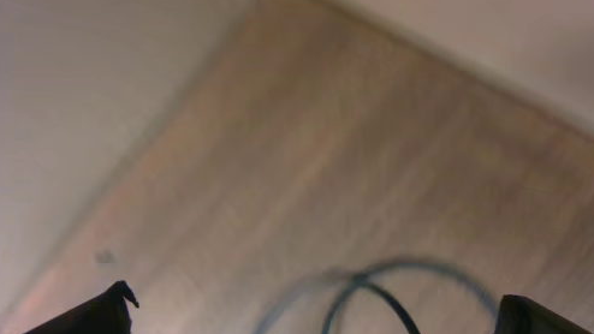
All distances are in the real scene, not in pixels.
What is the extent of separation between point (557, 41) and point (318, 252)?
0.24 m

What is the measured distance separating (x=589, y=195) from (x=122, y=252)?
0.43m

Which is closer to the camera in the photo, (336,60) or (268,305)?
(268,305)

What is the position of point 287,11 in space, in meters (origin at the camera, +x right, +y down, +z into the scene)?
(-0.009, -0.172, 0.434)

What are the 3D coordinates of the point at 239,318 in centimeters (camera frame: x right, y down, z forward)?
(-5.1, 13.6, 35.0)

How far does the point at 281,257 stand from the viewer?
1.154ft

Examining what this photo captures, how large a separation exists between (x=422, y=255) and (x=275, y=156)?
165 millimetres

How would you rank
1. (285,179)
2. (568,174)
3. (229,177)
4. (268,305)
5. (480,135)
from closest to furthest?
1. (568,174)
2. (480,135)
3. (268,305)
4. (285,179)
5. (229,177)

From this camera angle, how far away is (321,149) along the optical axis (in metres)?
0.37

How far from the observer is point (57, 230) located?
0.45 m

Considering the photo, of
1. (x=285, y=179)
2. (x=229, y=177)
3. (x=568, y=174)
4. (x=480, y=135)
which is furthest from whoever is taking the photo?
(x=229, y=177)

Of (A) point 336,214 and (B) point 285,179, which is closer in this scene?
(A) point 336,214

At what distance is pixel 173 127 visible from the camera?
44.7cm

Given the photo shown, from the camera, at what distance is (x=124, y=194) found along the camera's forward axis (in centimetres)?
44.6

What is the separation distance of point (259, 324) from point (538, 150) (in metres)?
0.27

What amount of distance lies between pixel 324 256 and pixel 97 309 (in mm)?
265

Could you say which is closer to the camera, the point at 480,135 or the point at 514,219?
the point at 514,219

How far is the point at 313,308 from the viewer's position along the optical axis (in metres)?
0.33

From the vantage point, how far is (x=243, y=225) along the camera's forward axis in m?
0.38

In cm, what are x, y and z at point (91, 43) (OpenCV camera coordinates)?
(-18.3, -11.0, 35.8)

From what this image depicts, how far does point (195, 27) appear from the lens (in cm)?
41.8

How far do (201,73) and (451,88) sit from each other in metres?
0.28

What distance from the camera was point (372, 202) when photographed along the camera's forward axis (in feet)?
1.10
